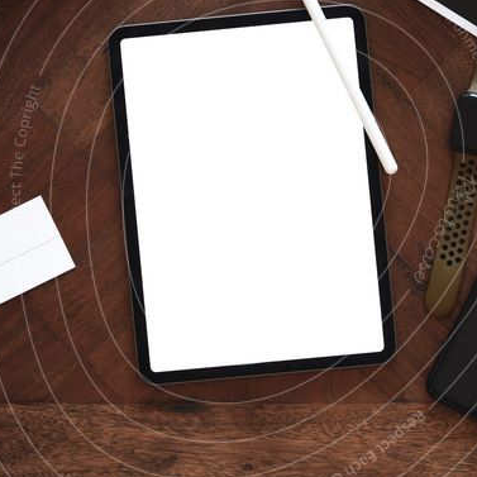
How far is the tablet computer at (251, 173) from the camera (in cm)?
62.5
